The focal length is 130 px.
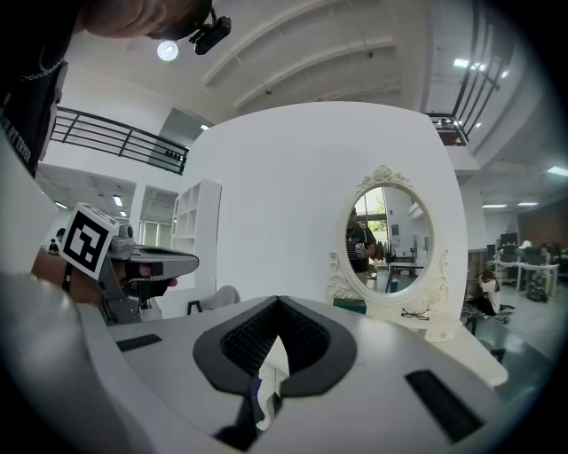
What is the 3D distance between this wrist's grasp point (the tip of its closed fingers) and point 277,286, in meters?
0.87

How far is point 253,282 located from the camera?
3.376 ft

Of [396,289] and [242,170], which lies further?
[242,170]

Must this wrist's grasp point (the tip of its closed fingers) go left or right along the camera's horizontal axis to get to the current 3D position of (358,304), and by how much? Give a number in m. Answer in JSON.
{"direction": "right", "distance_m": 0.371}

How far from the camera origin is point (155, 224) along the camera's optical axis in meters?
3.29

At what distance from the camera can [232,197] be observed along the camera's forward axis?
1315mm

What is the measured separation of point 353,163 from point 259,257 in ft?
3.03

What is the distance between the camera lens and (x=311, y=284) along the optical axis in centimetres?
78.0

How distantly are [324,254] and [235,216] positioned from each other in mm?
880

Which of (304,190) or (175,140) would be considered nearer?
(304,190)

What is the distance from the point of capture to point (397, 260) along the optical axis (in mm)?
555

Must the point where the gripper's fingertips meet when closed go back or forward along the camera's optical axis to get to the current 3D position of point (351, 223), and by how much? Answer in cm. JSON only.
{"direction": "forward", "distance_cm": 58.1}

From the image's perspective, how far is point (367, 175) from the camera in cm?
61.5

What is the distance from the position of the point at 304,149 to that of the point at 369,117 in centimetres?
52.5

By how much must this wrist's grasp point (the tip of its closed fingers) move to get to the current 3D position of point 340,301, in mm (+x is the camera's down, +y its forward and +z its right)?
(307, 489, 305)

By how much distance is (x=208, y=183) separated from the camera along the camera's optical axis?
1.31 meters

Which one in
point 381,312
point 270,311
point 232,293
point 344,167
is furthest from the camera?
point 232,293

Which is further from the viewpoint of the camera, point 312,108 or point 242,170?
point 242,170

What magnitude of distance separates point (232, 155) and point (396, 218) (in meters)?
1.68

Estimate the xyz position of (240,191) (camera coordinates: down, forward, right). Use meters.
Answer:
(-0.364, 1.248, -0.388)

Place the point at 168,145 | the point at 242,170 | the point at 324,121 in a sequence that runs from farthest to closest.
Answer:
the point at 168,145 > the point at 242,170 > the point at 324,121

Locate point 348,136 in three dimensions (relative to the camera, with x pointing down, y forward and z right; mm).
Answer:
(-619, 739, 450)

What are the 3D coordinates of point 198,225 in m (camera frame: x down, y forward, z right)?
(-0.037, 1.214, -0.821)

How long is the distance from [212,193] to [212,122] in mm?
3728

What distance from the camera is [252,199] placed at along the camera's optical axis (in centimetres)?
114.2

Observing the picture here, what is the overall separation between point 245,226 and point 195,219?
635mm

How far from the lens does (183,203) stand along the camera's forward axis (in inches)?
61.18
